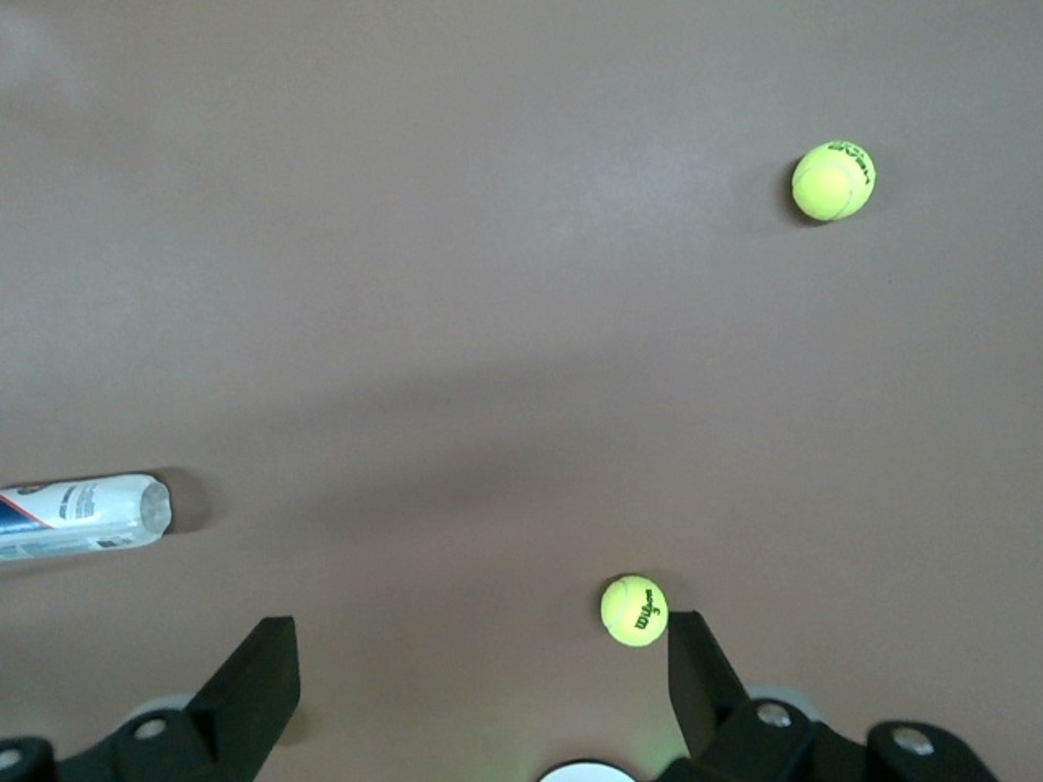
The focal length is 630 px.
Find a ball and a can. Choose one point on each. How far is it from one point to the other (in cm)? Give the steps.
Ball: at (634, 611), depth ≈ 62.7 cm
Can: at (82, 514), depth ≈ 63.5 cm
Gap across the image ≈ 56.7 cm
Depth gap = 63.5 - 62.7 = 0.8 cm
Total distance = sqrt(gap across the image^2 + depth gap^2) = sqrt(56.7^2 + 0.8^2) = 56.7 cm
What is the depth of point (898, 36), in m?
0.560
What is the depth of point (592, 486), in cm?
66.2
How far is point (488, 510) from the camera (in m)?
0.673
